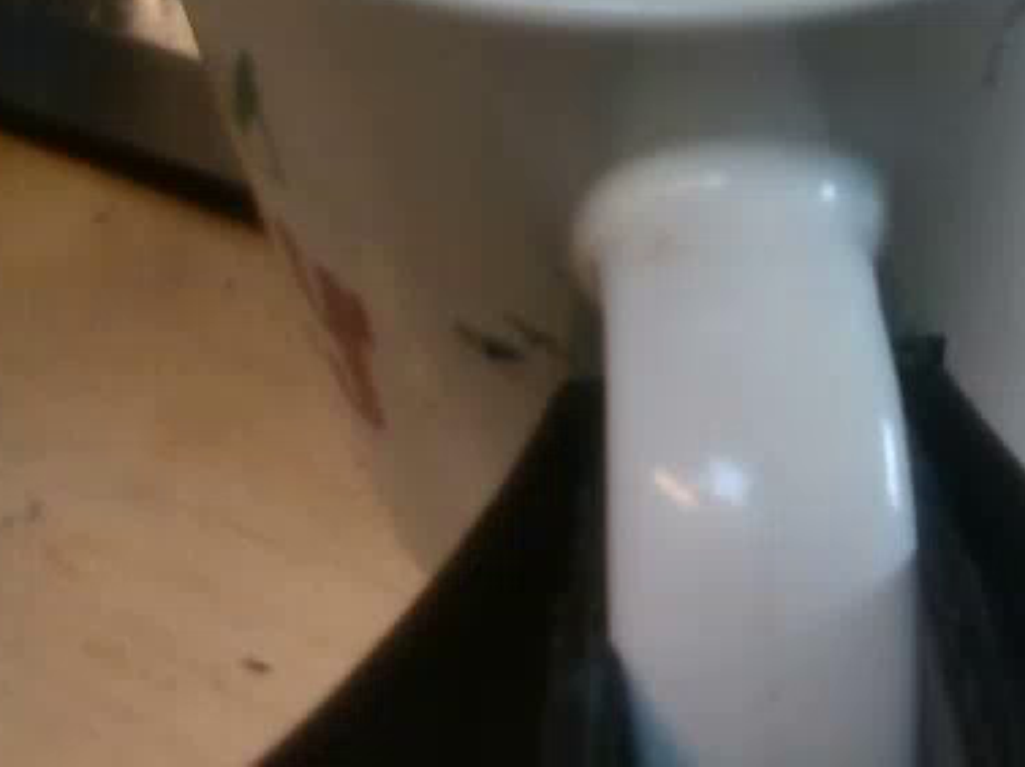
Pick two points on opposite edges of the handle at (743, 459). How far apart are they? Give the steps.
Physical size ≈ 1.5 cm
Endpoints: (607, 472), (902, 446)
Size in the image = sqrt((902 - 607)^2 + (472 - 446)^2) = 296 px
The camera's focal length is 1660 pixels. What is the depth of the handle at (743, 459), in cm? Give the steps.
Depth = focal length * physical size / size in the image = 1660 * 1.5 / 296 = 8.4 cm
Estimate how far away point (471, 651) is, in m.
0.07
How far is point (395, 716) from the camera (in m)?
0.07
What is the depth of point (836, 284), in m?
0.09
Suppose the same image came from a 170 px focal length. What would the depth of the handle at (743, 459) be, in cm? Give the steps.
Depth = focal length * physical size / size in the image = 170 * 1.5 / 296 = 0.9 cm
